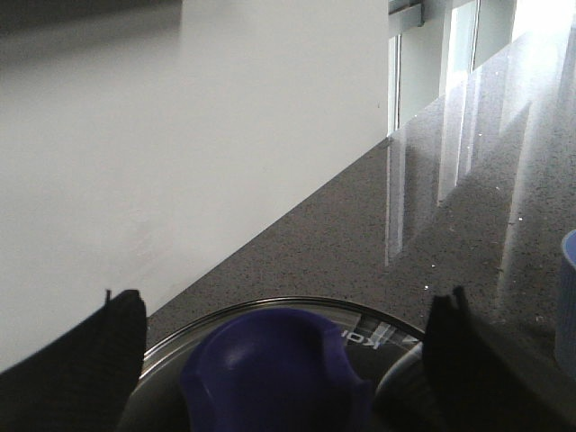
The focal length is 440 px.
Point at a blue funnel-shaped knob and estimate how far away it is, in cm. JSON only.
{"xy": [273, 371], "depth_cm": 14.7}
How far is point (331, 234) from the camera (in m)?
0.543
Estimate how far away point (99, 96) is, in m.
0.347
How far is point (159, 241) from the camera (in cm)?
43.2
